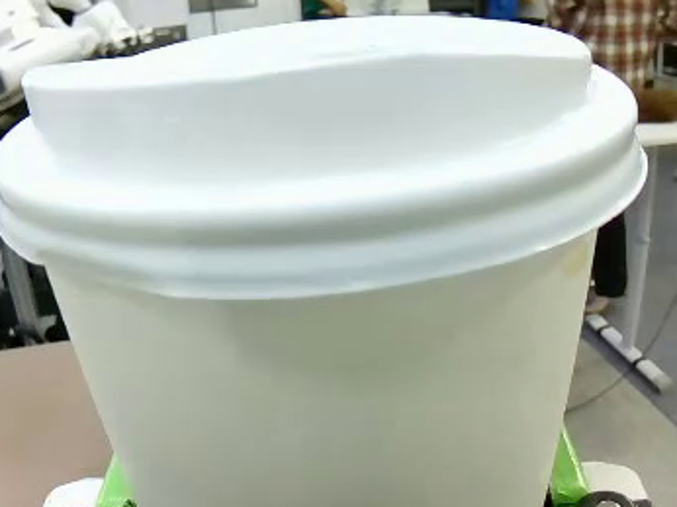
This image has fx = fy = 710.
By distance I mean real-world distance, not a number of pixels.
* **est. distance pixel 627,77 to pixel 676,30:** 0.3 m
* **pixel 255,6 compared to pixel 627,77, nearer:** pixel 627,77
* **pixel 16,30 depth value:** 0.5 m
